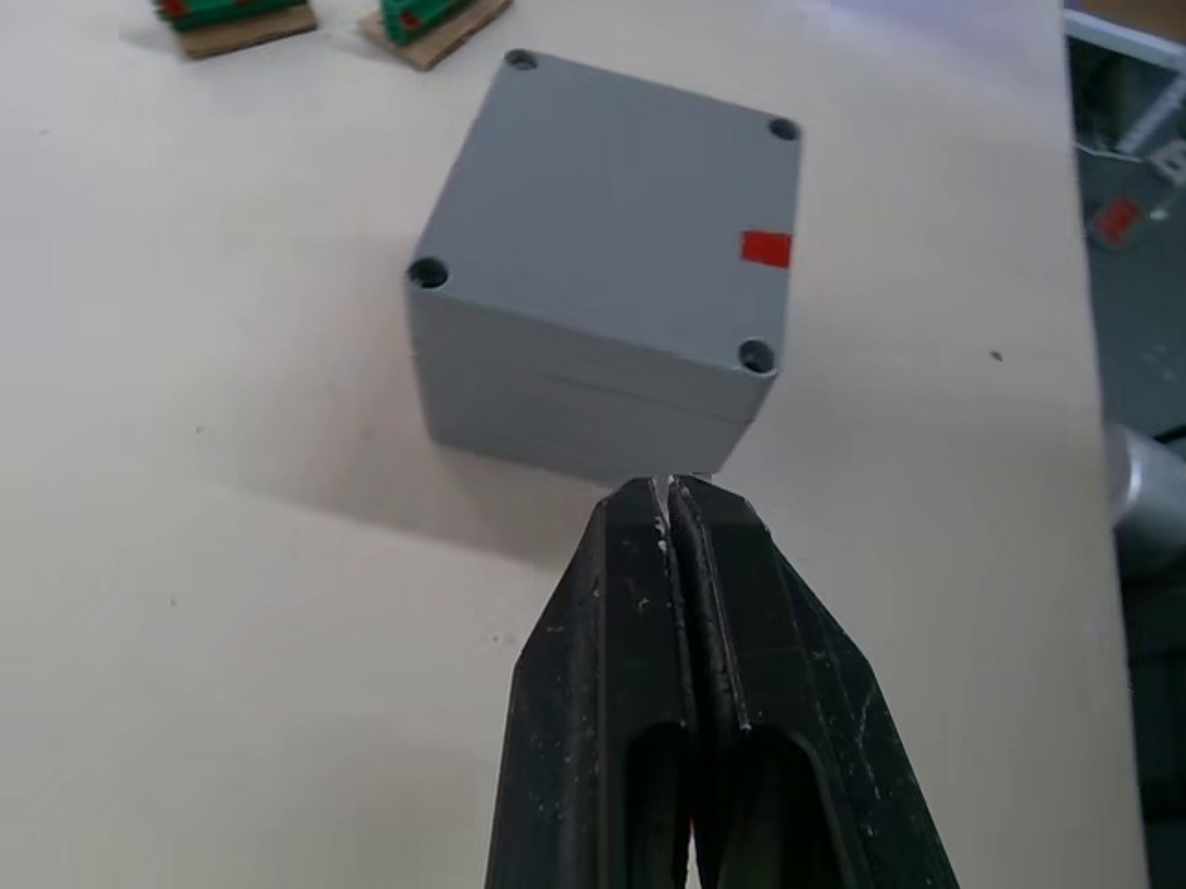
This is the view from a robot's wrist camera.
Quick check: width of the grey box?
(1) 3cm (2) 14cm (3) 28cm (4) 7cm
4
